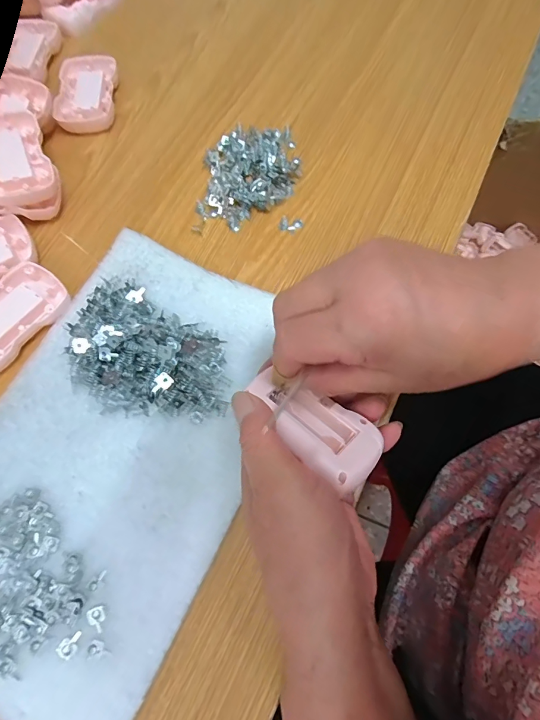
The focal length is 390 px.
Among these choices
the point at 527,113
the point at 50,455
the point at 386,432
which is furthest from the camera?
the point at 527,113

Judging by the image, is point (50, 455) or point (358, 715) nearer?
point (358, 715)

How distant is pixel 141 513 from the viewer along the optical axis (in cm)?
25.2

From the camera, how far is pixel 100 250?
32.9 cm

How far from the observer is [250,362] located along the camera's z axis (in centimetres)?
28.3

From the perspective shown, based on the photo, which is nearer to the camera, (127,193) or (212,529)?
(212,529)

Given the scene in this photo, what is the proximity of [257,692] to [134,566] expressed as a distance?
10.3cm

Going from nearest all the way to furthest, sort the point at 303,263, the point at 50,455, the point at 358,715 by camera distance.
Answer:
1. the point at 358,715
2. the point at 50,455
3. the point at 303,263

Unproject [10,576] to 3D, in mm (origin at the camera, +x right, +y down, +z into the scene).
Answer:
(-161, 134, 239)

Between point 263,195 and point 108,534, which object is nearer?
point 108,534

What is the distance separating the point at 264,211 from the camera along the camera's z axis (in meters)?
0.337

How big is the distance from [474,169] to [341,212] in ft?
0.438

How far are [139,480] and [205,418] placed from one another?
5.9 cm

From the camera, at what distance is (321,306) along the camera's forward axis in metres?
0.189

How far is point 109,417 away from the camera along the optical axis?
27.2 centimetres

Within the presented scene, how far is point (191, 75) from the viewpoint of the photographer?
40.5cm

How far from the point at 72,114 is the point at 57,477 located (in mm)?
337

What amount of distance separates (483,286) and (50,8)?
1.768 ft

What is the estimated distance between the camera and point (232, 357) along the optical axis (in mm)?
283

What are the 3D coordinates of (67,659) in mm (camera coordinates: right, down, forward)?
(-117, 173, 223)

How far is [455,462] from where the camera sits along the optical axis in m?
0.358

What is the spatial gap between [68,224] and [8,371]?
0.140 metres

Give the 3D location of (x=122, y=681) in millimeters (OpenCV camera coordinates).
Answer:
(-84, 183, 220)
